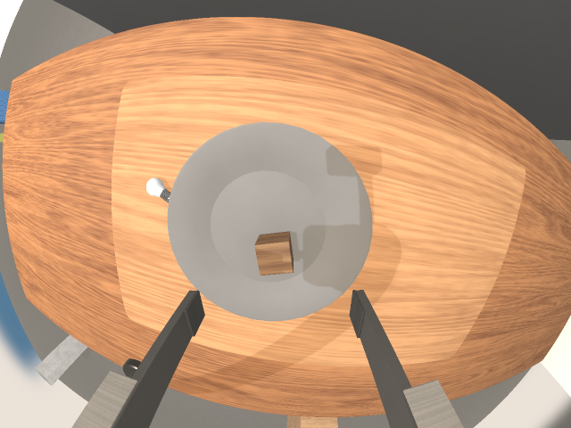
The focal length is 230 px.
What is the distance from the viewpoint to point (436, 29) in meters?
0.352

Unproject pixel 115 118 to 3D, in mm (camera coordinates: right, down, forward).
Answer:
(-223, -126, 222)

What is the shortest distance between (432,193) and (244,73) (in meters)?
0.250

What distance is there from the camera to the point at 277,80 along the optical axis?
0.687 ft

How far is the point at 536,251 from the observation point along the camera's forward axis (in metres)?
0.240

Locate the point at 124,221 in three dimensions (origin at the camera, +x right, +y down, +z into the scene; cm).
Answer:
(-21.6, 1.0, 25.3)

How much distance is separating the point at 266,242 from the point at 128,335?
0.345 m

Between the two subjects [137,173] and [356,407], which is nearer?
[137,173]

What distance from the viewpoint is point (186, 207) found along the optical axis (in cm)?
23.0

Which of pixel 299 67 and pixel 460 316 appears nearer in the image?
pixel 299 67

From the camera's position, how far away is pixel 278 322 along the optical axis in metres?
0.275

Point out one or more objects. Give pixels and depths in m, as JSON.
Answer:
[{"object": "bulb", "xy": [158, 189], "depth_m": 0.223}, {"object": "plate", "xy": [269, 199], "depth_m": 0.235}, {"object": "block", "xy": [275, 253], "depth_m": 0.213}]

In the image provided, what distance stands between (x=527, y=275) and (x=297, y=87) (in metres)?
0.525

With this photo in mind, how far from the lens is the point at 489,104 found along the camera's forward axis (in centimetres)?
19.6

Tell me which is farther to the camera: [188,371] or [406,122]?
[188,371]

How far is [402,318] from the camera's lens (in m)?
0.270

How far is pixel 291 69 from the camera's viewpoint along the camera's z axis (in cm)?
20.7

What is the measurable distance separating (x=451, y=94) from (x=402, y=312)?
294 millimetres
